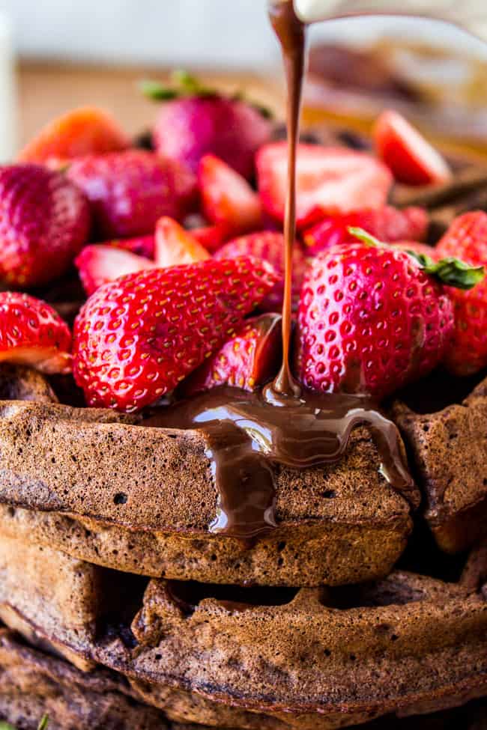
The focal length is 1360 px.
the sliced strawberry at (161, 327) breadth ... 26 mm
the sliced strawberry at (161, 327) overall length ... 39 mm
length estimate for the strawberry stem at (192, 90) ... 31 mm
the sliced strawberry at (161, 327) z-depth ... 237 mm
